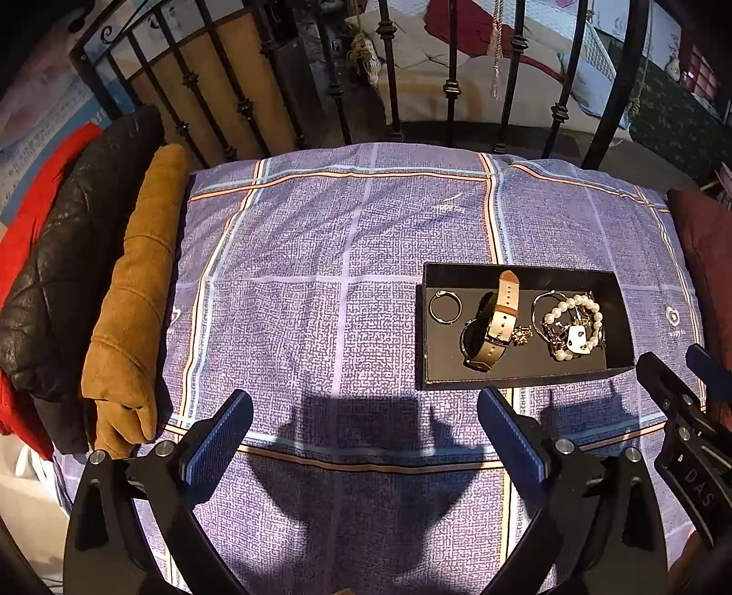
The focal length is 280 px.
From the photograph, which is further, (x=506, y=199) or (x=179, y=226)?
(x=179, y=226)

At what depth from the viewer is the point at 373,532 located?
6.49 inches

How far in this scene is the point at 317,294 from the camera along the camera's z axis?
0.26m

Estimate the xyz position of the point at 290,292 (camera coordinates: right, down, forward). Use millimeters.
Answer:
(-72, -15, 262)

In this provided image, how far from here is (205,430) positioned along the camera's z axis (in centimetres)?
7.1

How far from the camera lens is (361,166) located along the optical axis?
324mm

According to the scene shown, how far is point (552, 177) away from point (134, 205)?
557 mm

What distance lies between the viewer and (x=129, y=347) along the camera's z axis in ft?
0.63

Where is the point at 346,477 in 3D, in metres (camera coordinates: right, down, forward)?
(-0.015, 0.130, 0.188)

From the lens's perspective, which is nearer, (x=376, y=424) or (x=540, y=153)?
(x=376, y=424)

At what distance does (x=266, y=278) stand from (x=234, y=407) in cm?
20.4

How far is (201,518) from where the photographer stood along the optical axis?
0.17 metres

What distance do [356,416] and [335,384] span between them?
0.03 meters

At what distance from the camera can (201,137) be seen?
563 mm

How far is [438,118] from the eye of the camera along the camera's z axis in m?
0.81

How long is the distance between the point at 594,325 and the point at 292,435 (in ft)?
0.97

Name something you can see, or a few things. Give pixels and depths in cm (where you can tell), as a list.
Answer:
- black open box (526,380): 17.6 cm
- pearl bracelet (574,327)
- silver ring (445,308)
- watch (490,330): 17.7 cm
